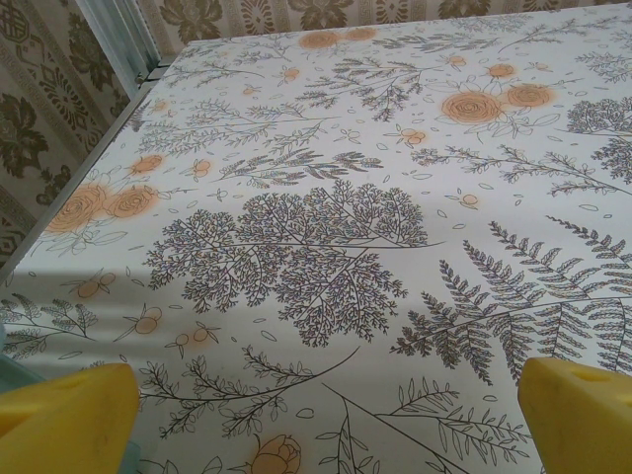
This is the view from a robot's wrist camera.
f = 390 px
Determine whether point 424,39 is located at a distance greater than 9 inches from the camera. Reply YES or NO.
YES.
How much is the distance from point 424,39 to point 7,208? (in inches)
15 inches.
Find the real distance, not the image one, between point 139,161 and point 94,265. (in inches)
4 inches.
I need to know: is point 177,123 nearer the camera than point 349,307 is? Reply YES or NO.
NO.
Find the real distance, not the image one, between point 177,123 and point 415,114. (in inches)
7 inches.
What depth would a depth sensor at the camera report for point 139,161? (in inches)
11 inches.
